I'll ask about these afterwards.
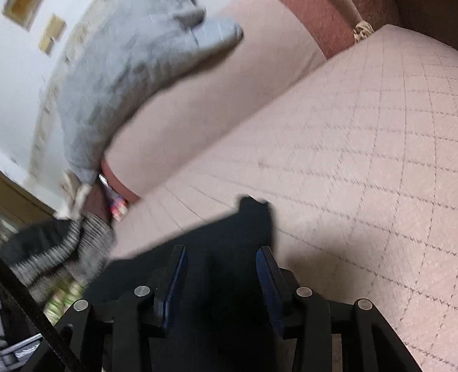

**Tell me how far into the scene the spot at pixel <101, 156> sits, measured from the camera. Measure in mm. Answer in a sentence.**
That's 572 mm.

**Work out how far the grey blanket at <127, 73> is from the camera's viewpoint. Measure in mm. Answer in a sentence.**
I'd estimate 360 mm.

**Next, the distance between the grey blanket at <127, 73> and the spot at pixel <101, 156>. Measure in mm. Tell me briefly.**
Roughly 318 mm.

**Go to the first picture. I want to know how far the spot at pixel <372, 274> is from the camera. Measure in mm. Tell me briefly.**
117 mm, roughly.

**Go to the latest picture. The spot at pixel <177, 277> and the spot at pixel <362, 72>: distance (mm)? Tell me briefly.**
Roughly 341 mm in a straight line.

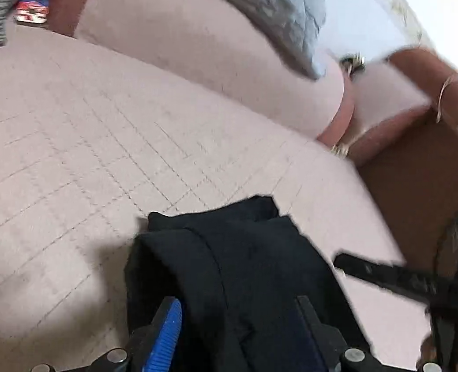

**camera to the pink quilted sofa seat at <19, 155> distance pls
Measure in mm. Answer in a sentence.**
It's about 178 mm away.

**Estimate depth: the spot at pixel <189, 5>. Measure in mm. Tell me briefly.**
About 427 mm from the camera.

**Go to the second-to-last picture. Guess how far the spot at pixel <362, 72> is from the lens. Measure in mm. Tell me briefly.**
Roughly 234 mm from the viewpoint.

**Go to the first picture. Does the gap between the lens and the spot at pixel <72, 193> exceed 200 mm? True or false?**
true

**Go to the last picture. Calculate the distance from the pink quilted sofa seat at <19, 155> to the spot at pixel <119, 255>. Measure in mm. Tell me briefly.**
126 mm or so.

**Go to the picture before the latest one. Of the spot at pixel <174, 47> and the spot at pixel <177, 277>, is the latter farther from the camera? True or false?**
false

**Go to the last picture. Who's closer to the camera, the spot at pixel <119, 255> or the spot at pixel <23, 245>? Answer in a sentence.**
The spot at pixel <23, 245> is closer to the camera.

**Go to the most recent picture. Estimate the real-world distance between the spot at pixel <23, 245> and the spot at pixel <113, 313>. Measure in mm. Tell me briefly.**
Close to 78 mm.

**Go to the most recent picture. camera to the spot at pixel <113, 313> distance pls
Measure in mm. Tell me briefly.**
Approximately 150 mm.

